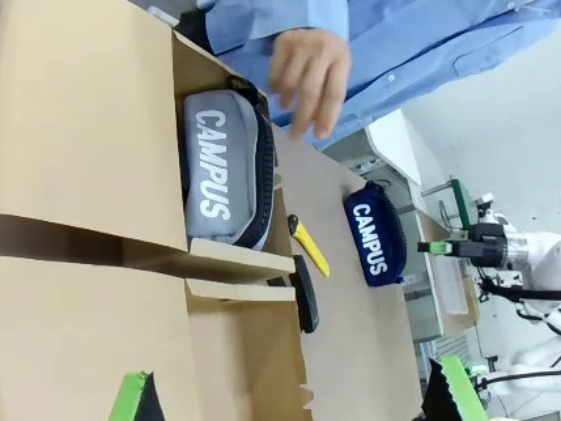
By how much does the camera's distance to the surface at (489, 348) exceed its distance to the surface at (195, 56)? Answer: 226.1 cm
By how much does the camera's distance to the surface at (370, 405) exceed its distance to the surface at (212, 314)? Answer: 29.9 cm
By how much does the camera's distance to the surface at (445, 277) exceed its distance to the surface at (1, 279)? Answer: 191.7 cm
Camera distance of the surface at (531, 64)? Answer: 264.3 cm
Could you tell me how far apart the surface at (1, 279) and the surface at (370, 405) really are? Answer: 76.0 cm
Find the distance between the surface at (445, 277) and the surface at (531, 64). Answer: 158.4 cm
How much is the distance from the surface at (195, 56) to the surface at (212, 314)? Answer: 29.4 cm
